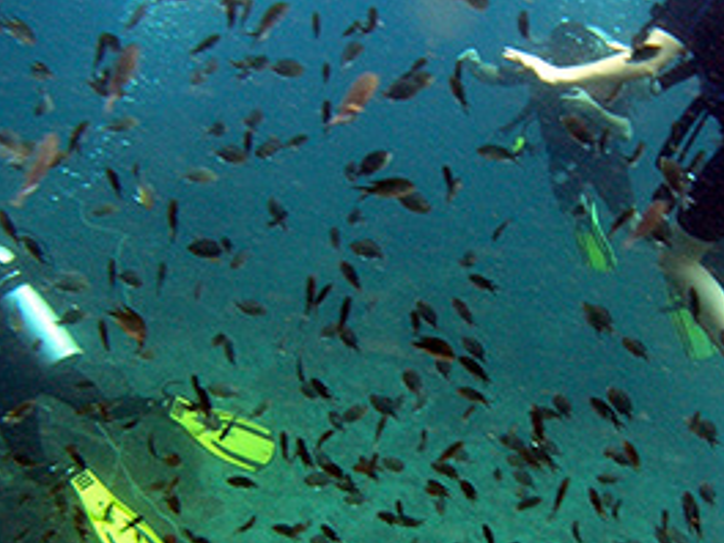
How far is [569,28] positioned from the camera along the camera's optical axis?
9.82m

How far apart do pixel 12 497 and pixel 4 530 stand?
1.50 ft

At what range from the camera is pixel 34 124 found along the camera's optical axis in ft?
157

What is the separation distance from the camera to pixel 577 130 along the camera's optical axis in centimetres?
348

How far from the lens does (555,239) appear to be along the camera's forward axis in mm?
27787

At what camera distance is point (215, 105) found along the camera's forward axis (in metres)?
48.3

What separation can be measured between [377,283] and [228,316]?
4.38 metres

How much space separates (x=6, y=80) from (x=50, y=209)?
26106 mm

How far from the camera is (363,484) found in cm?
1076

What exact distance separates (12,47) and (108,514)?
172 ft

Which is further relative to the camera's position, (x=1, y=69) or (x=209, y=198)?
(x=1, y=69)

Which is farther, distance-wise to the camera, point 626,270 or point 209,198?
point 209,198

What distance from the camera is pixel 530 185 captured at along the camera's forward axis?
116 ft

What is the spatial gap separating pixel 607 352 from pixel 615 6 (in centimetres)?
2933

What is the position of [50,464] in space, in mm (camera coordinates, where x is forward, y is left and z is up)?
(6722, 2576, -1738)

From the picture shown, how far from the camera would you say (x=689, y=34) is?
145 inches

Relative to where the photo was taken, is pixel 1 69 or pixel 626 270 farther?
pixel 1 69

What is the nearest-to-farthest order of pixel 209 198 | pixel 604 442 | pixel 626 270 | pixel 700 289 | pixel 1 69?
pixel 700 289, pixel 604 442, pixel 626 270, pixel 209 198, pixel 1 69

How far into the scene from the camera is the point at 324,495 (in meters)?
10.5

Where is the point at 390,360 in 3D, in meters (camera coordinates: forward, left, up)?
(16.31, -0.86, -2.15)

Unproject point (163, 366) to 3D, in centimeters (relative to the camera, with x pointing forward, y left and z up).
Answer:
(1544, 381, -204)

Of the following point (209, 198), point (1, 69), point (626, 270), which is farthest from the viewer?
point (1, 69)

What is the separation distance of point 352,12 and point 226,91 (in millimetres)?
17092
